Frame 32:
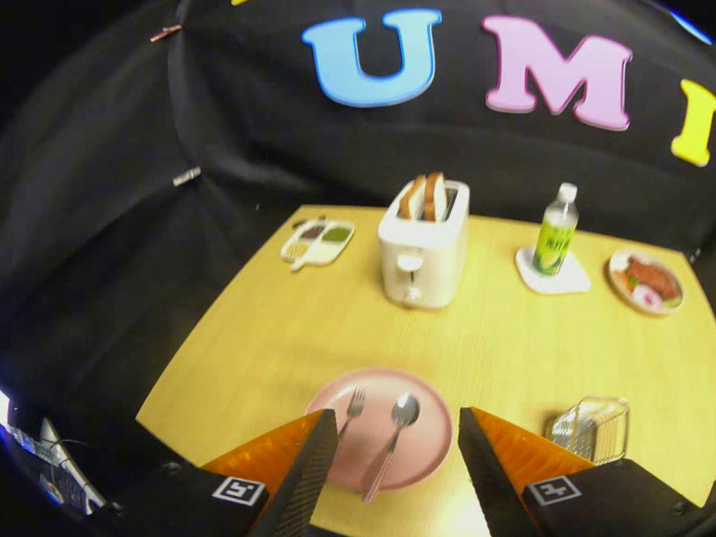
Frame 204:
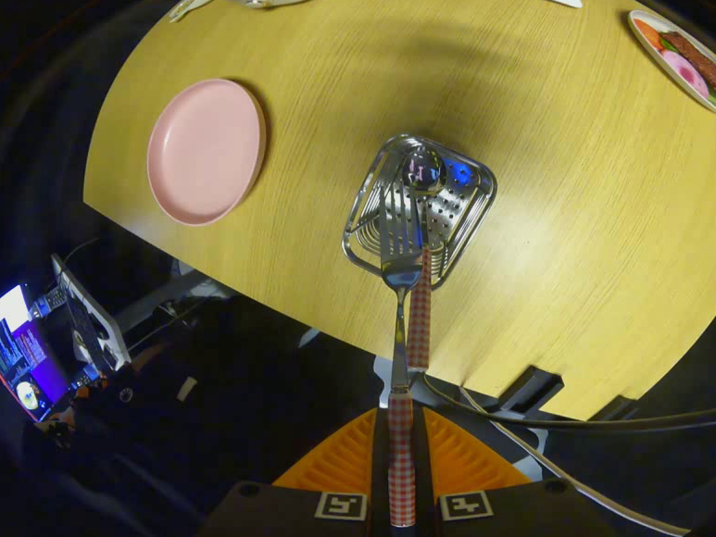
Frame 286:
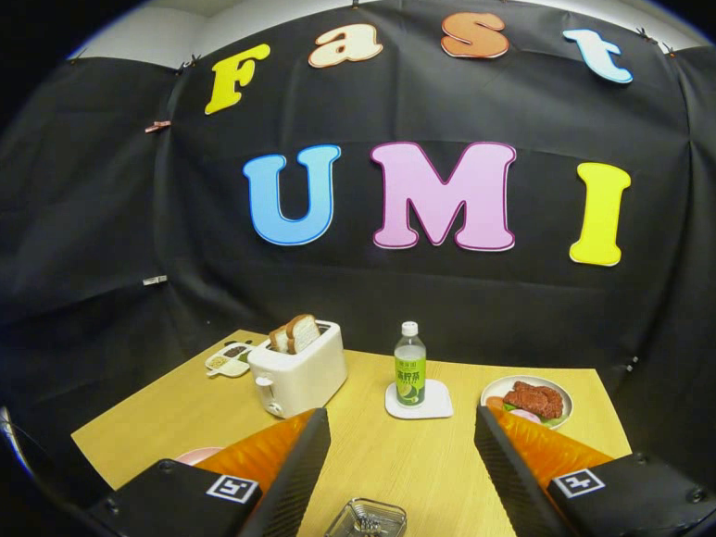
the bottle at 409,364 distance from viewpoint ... 52.2 cm
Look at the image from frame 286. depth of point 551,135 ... 55.9 cm
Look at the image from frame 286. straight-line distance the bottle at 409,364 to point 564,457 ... 47.0 cm
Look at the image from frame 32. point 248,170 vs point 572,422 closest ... Point 572,422
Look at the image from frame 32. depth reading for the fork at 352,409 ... 37.9 cm
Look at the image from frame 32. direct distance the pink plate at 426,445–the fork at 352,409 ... 11.7 cm
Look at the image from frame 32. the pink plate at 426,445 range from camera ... 31.4 cm
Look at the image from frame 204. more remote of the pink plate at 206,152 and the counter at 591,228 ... The pink plate
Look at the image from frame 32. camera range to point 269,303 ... 60.3 cm
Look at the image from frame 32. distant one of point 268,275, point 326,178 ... Point 326,178
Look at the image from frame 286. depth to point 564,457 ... 6.9 cm
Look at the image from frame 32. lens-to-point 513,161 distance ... 61.6 cm
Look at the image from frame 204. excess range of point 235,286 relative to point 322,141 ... 10.5 cm
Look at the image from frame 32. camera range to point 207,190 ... 93.3 cm
